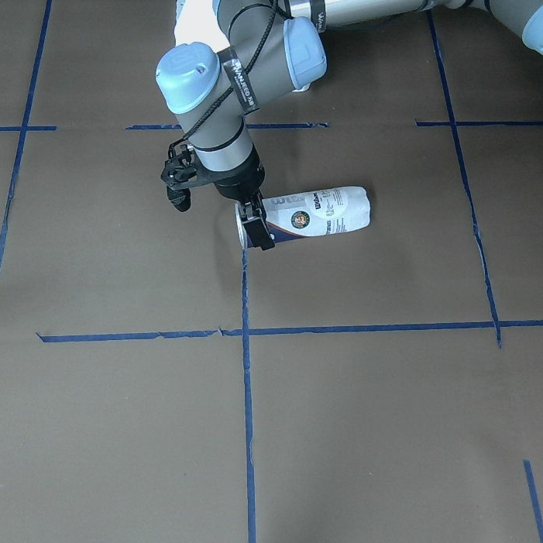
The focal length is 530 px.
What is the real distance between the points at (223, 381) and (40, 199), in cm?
44.9
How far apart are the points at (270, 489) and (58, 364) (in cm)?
36.5
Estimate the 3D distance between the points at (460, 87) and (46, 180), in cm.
80.0
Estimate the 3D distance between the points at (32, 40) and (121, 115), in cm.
26.7
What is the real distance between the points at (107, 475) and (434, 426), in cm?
47.2
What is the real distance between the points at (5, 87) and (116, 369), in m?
0.598
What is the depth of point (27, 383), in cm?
78.4
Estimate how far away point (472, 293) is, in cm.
87.8
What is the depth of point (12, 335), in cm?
81.6
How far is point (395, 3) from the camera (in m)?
0.745
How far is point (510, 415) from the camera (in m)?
0.801
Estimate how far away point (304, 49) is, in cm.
61.7
